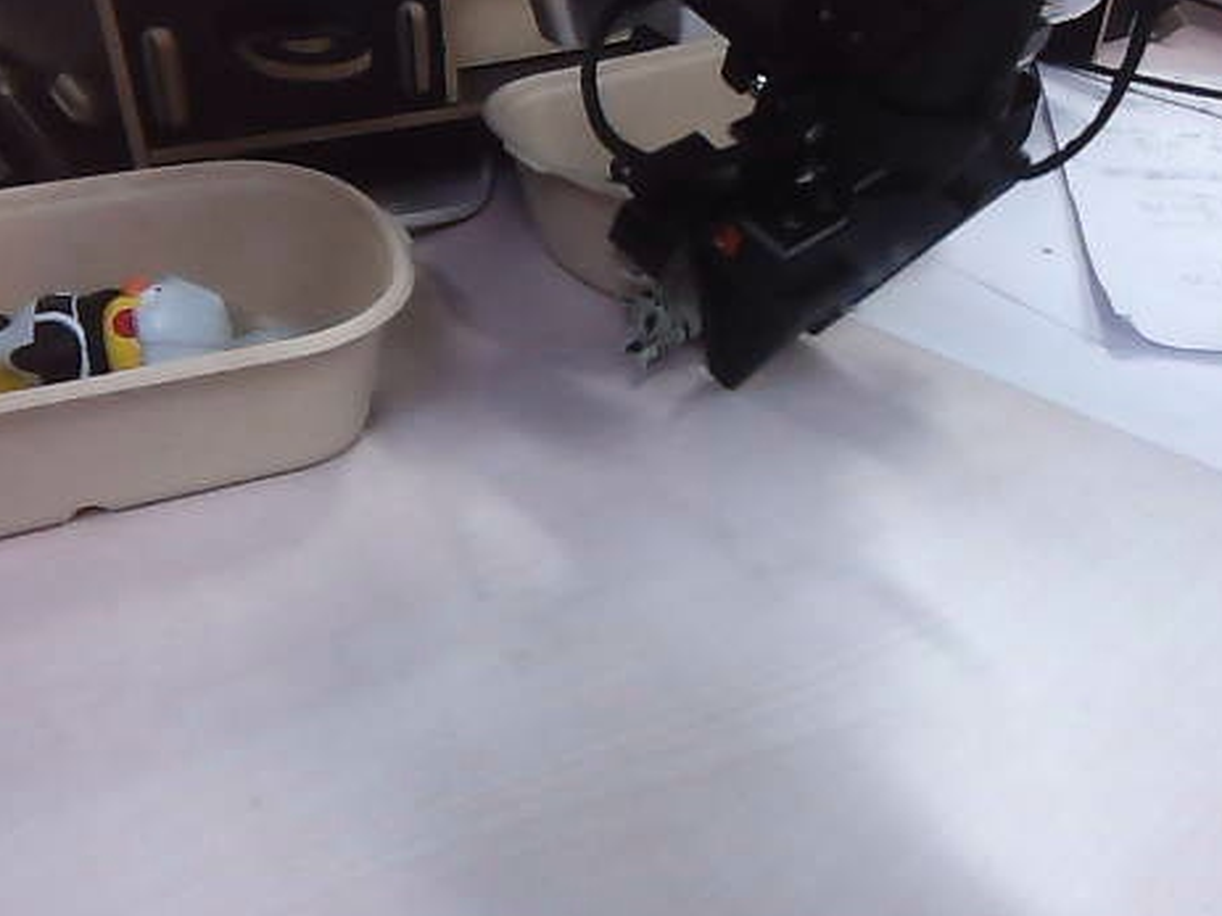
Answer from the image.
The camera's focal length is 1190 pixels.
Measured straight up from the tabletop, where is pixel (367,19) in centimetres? roughly 7.6 cm
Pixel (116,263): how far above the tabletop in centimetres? roughly 2.7 cm
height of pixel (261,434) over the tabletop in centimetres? roughly 1.9 cm
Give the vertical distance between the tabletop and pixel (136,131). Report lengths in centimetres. roughly 5.4 cm
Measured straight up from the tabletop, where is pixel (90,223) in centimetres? roughly 3.9 cm
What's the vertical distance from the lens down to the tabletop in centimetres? roughly 20.4 cm
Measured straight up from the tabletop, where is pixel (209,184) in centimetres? roughly 4.5 cm
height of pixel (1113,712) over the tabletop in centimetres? roughly 0.0 cm
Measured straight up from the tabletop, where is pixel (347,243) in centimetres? roughly 3.7 cm
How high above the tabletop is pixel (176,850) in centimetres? roughly 0.0 cm
